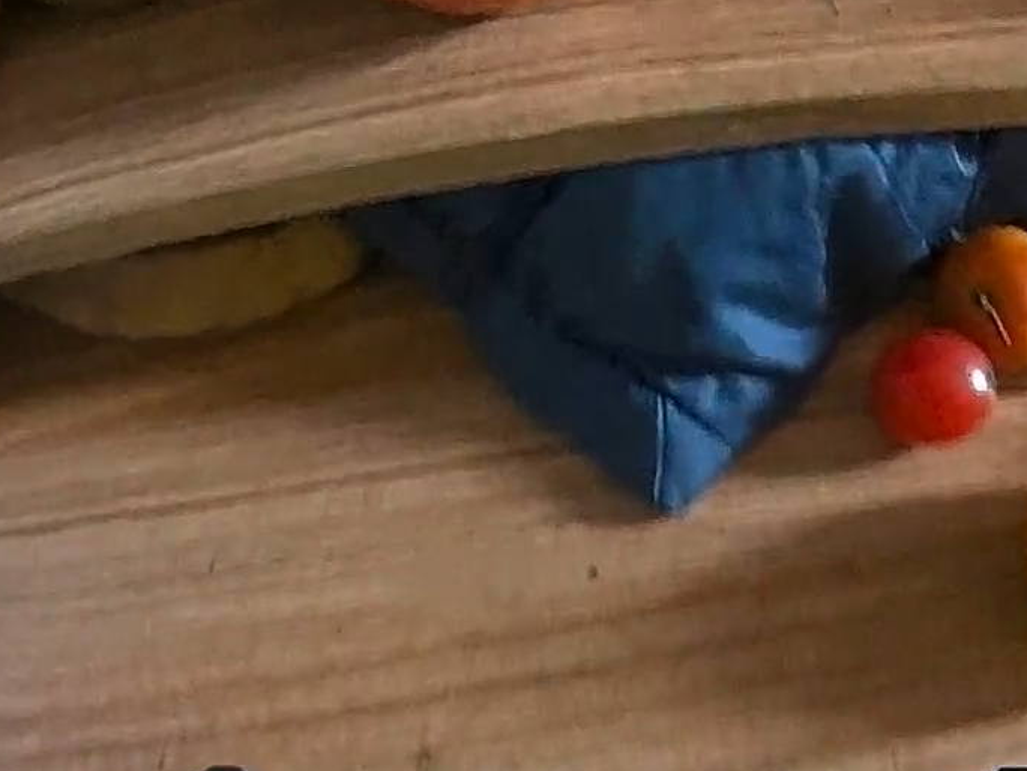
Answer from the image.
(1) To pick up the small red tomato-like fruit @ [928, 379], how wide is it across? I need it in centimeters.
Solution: 2.5 cm
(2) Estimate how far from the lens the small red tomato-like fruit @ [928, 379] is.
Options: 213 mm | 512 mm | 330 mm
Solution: 213 mm
